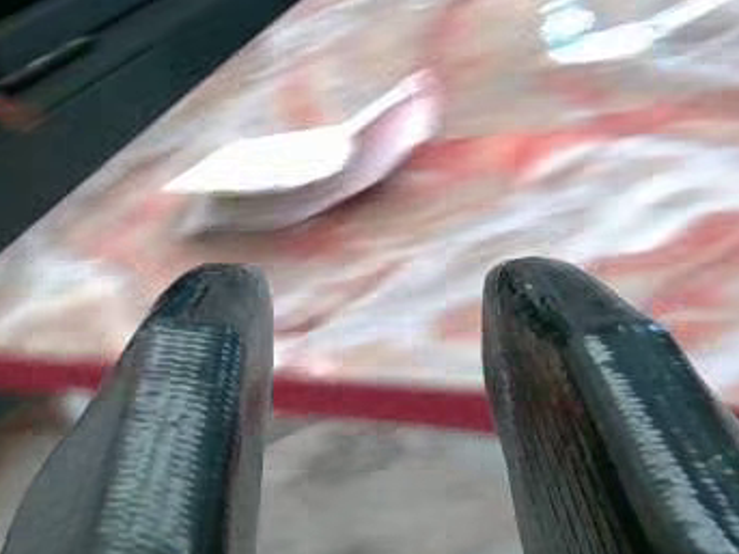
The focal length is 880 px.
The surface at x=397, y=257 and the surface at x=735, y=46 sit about 19 cm from each other.
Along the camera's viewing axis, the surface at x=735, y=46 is 39 cm out.
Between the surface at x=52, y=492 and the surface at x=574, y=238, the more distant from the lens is the surface at x=574, y=238.
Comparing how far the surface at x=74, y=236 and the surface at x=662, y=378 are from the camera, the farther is the surface at x=74, y=236.
